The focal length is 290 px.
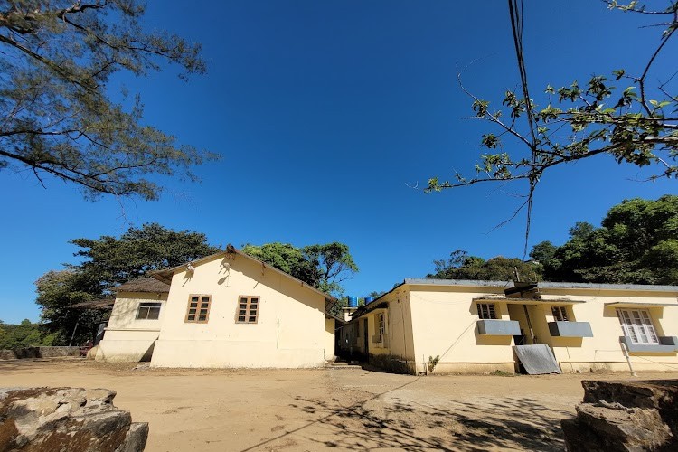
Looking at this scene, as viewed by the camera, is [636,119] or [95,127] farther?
[95,127]

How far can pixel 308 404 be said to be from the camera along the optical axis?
6668 millimetres

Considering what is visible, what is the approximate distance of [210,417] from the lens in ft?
18.0

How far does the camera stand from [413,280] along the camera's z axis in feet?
42.6

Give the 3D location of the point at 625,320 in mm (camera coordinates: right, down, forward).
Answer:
(13617, 4496, 13820)

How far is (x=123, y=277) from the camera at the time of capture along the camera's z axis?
27.8 m

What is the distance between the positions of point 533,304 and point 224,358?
14.5 metres

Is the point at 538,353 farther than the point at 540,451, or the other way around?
the point at 538,353

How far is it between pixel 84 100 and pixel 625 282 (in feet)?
108

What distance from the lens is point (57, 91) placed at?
857 centimetres

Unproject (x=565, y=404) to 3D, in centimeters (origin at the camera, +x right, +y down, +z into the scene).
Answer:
(532, 419, 682)

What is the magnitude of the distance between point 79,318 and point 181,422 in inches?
1153

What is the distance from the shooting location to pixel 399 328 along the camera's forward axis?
14.0m

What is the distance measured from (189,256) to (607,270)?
38.8 meters

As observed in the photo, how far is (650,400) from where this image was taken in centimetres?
258

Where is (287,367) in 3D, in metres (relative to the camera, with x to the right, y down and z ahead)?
(-2.39, 6.61, 13.57)

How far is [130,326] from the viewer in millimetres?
16062

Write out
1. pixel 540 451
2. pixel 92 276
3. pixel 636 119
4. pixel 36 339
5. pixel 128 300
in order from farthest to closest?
pixel 36 339, pixel 92 276, pixel 128 300, pixel 540 451, pixel 636 119

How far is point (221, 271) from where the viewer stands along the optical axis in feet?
47.5

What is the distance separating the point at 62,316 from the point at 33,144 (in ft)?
77.3

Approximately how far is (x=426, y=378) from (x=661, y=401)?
9.84m

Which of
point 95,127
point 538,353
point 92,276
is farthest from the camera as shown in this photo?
point 92,276

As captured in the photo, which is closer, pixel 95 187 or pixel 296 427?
pixel 296 427
